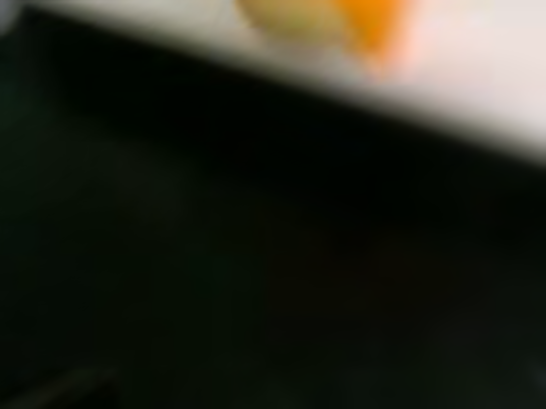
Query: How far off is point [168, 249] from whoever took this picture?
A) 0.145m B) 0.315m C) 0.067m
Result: B)
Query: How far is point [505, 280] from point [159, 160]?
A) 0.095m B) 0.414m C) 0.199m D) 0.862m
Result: C)
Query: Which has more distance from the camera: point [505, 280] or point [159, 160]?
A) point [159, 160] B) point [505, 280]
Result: A)
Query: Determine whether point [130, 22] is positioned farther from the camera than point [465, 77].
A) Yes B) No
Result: A)
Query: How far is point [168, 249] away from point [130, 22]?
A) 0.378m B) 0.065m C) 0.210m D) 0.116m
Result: D)
